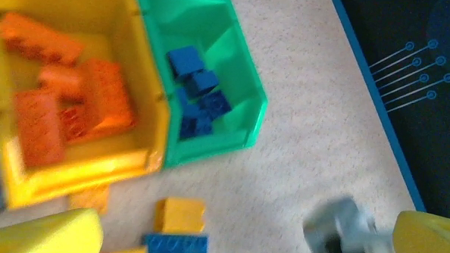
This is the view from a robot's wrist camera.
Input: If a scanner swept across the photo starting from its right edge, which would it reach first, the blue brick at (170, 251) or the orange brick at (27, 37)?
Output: The blue brick
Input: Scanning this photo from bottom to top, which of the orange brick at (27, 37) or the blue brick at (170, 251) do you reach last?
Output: The orange brick
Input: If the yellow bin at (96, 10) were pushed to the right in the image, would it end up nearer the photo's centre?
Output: Yes
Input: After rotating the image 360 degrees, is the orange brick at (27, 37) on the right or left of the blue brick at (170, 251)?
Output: Left
